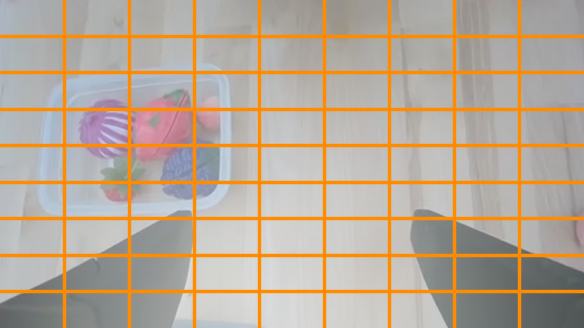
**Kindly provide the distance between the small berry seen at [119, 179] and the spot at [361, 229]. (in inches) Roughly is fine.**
roughly 8 in

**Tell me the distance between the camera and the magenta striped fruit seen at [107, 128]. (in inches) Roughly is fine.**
roughly 12 in

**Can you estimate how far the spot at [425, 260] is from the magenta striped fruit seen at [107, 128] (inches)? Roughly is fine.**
roughly 12 in

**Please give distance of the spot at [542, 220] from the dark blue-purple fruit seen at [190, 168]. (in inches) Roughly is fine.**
roughly 11 in

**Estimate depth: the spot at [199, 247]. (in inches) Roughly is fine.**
roughly 13 in

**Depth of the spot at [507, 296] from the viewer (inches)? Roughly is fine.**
roughly 3 in

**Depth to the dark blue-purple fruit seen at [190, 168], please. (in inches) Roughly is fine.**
roughly 12 in

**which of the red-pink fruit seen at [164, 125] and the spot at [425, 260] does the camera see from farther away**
the red-pink fruit seen at [164, 125]

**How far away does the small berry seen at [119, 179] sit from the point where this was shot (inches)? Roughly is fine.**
roughly 12 in

